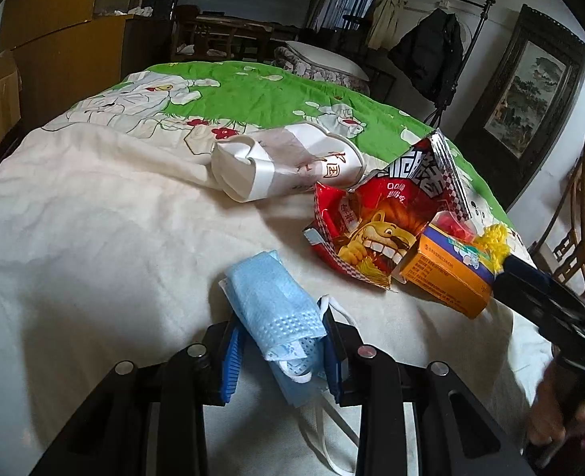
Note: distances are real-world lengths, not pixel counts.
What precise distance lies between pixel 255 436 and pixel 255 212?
13.4cm

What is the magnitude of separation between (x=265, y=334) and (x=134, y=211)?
118 mm

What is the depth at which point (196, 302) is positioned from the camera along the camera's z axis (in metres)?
0.113

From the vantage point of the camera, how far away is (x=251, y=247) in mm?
146

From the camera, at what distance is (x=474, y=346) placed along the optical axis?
0.143 meters

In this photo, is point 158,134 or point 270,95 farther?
point 270,95

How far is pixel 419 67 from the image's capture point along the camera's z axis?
1.063 m

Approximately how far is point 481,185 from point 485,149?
1.122 meters

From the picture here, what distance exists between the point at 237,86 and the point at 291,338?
40.7cm

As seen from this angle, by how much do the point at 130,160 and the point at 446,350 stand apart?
276 mm

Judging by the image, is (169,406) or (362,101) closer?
(169,406)

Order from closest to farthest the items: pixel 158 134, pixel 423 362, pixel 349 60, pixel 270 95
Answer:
pixel 423 362 < pixel 158 134 < pixel 270 95 < pixel 349 60

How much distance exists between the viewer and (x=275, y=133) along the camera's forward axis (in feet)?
0.581

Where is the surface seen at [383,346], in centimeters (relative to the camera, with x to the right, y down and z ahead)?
(5.3, 6.2, 12.6)

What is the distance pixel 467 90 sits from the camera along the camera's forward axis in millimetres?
1223

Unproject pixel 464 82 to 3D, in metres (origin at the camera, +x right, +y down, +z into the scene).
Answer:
(1.283, -1.147, 1.210)

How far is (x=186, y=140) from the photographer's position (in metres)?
0.201

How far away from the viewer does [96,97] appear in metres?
0.235

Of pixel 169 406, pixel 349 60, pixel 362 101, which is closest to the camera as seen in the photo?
pixel 169 406

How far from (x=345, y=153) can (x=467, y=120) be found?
5.703ft

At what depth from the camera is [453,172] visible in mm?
113

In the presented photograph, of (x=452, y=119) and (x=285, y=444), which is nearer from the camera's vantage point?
(x=285, y=444)

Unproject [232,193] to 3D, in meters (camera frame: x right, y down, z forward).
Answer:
(-0.038, -0.028, 0.151)
